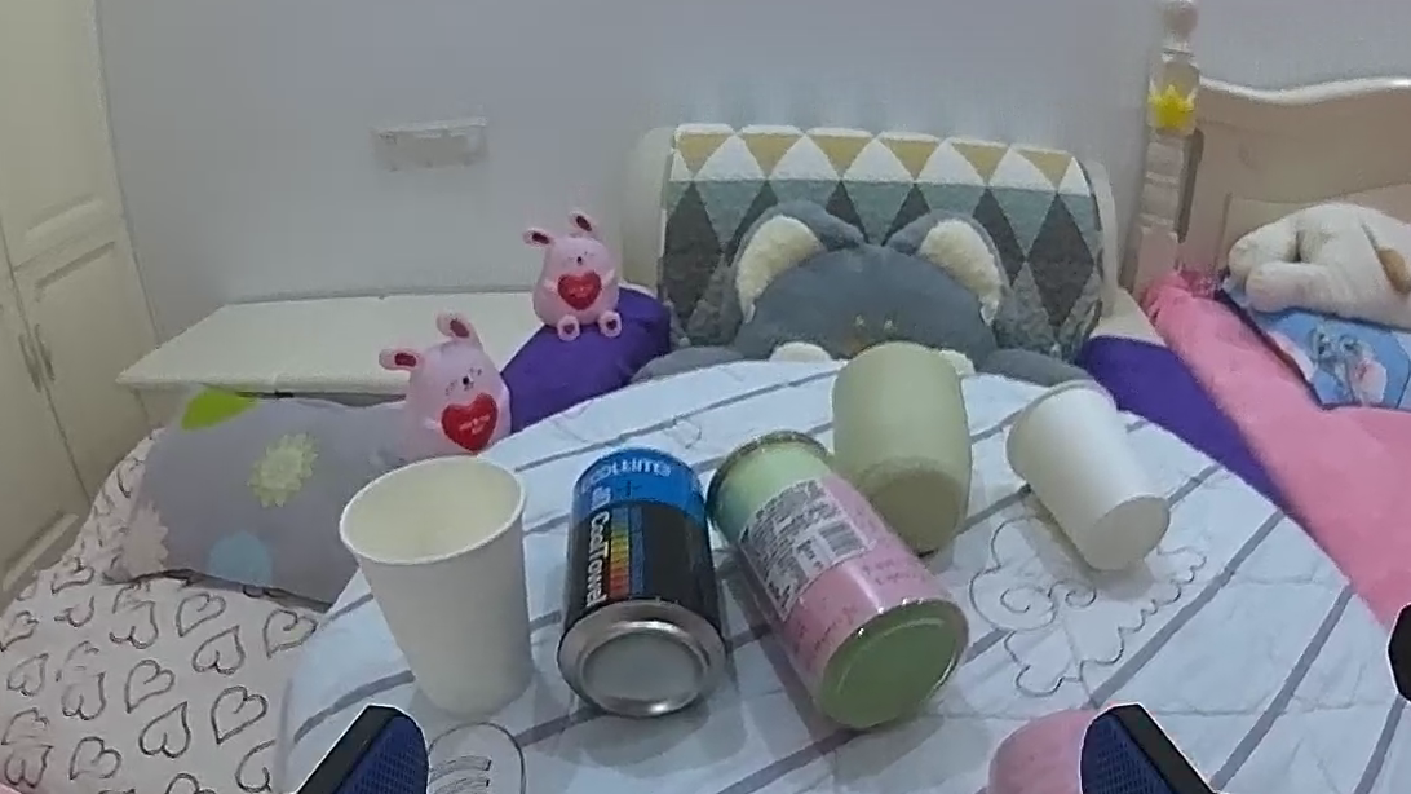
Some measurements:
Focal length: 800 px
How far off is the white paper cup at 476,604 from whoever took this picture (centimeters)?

27.9 cm

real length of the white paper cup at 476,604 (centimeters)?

10.4 cm

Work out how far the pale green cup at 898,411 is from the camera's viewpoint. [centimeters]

40.8 cm

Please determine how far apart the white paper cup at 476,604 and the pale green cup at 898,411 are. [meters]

0.234 m

